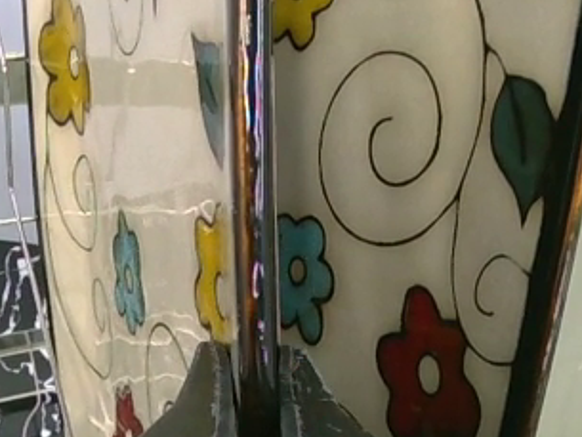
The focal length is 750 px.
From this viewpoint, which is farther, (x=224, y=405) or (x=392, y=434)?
(x=392, y=434)

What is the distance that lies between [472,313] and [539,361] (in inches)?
0.72

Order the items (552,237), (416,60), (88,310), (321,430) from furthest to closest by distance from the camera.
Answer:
(88,310) > (416,60) > (552,237) > (321,430)

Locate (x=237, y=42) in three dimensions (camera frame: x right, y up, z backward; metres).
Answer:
(-0.007, 0.024, -0.105)

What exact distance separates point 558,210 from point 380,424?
0.229 feet

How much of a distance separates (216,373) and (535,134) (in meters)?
0.071

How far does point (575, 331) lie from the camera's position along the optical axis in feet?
0.444

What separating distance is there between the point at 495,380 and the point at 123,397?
13.4cm

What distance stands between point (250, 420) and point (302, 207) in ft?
0.304

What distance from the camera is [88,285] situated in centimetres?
25.2

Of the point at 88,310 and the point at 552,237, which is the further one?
the point at 88,310

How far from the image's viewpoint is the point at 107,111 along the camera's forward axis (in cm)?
22.1

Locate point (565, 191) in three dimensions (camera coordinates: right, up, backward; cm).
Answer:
(4.7, 0.4, -13.0)

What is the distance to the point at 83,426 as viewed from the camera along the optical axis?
0.276 m

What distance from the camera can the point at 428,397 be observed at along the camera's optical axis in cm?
15.9

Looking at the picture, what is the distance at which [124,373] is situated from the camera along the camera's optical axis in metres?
0.231

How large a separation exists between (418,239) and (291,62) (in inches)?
2.53

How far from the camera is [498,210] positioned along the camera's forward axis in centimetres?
14.4

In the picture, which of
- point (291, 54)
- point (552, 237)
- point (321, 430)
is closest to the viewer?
point (321, 430)

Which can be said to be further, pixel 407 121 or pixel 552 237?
pixel 407 121

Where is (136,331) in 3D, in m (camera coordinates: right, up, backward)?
(-0.046, -0.034, -0.219)

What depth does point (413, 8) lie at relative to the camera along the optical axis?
0.165 m

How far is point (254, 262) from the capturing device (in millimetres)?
111
